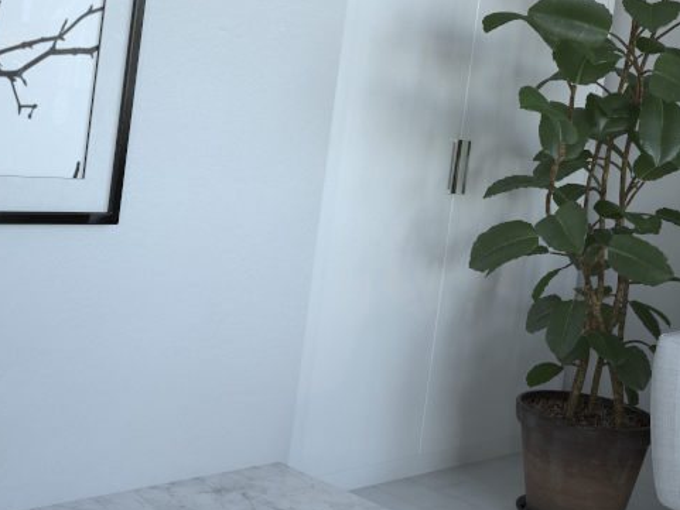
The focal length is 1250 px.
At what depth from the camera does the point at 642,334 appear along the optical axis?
10.9ft

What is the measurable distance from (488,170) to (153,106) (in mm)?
1145

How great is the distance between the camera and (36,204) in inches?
79.0

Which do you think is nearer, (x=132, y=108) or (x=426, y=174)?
(x=132, y=108)

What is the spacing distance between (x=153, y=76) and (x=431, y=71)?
0.89 metres

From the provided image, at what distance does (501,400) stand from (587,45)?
3.77 feet

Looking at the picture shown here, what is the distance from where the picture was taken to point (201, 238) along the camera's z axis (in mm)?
2298

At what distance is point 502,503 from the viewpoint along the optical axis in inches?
117

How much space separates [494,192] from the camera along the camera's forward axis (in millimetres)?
2779

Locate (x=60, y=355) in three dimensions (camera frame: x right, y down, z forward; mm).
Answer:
(-467, 166, 2123)

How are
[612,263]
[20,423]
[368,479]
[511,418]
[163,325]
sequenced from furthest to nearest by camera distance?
[511,418], [368,479], [612,263], [163,325], [20,423]

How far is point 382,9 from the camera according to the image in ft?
8.81

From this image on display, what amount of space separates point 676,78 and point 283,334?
3.02 feet

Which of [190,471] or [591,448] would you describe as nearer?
[190,471]

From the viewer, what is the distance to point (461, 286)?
3079mm

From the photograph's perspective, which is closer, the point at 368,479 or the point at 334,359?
the point at 334,359

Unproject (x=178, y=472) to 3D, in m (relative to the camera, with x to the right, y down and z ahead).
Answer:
(-0.30, 0.40, 2.37)

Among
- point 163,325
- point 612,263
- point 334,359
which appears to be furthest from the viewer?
point 334,359

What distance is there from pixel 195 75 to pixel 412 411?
115 centimetres

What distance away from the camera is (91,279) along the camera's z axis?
2.14 meters

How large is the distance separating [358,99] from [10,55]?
3.10 feet

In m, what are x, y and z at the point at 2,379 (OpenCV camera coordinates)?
(-0.54, 0.20, 2.05)

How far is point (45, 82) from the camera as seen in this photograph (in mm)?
1974
